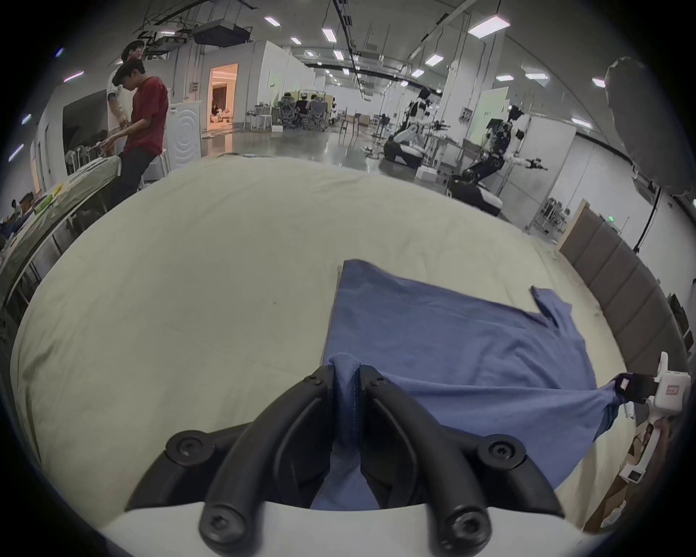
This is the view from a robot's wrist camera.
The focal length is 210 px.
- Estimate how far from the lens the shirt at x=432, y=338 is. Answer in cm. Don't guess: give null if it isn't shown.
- About 22.2 centimeters
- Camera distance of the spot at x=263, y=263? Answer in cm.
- About 26.9 centimeters
